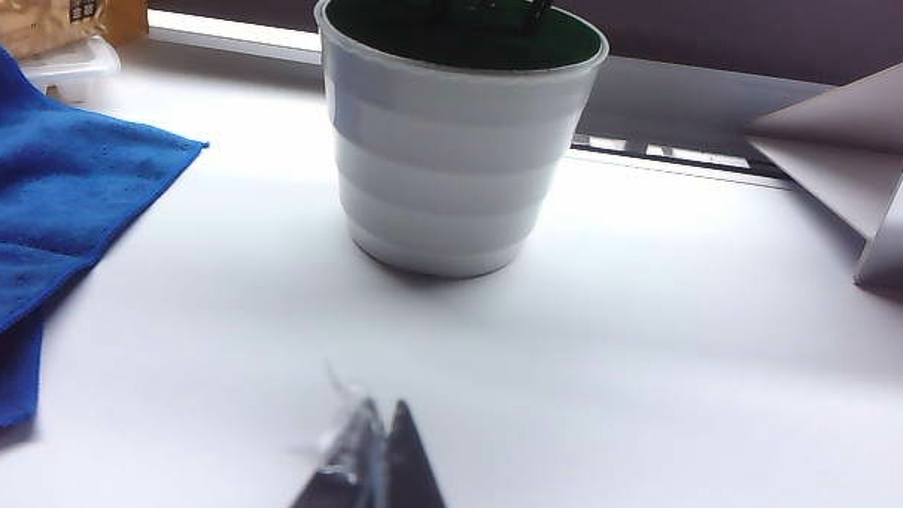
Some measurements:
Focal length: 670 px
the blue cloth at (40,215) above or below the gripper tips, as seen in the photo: Above.
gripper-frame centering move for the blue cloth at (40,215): 0.226 m left, 0.138 m down.
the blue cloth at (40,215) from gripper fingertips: 0.369 m.
